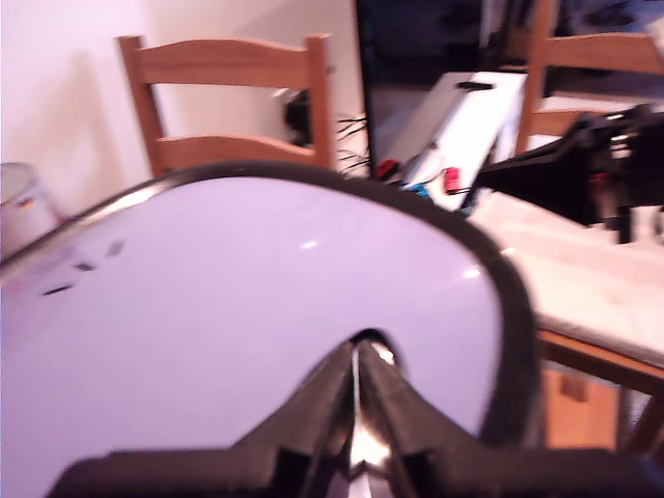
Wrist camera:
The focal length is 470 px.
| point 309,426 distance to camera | 0.086 m |
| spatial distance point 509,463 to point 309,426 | 0.041 m |
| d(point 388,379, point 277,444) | 0.034 m |
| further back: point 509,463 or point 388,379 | Point 388,379 |
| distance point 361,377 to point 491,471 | 0.061 m |
